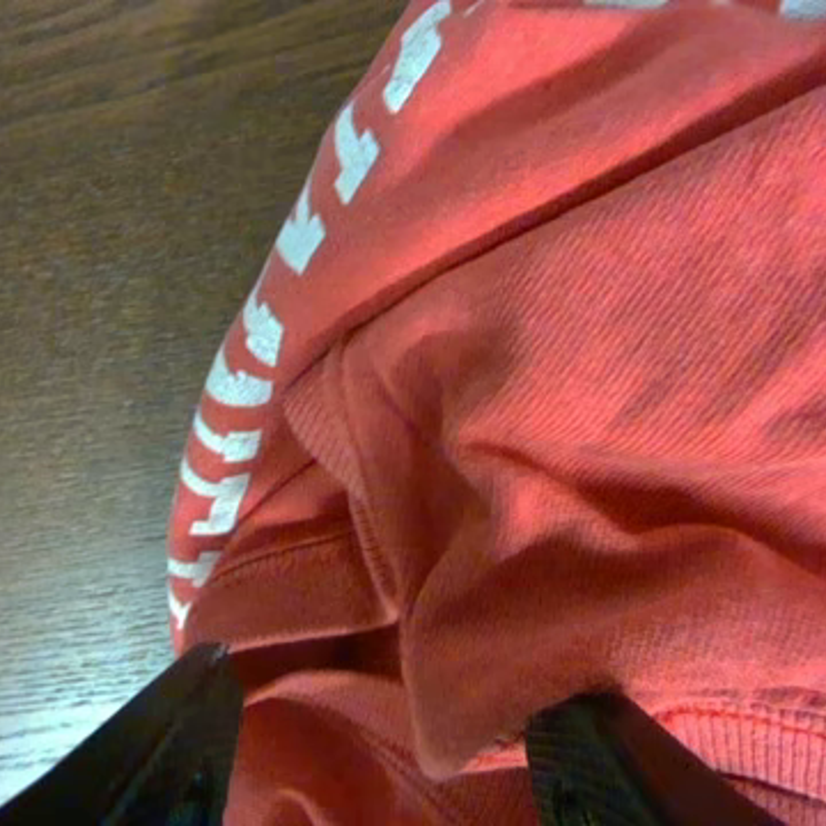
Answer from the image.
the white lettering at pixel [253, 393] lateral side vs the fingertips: Left
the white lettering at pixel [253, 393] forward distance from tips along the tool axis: 38 millimeters
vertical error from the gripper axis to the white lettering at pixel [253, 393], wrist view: 24 millimeters up
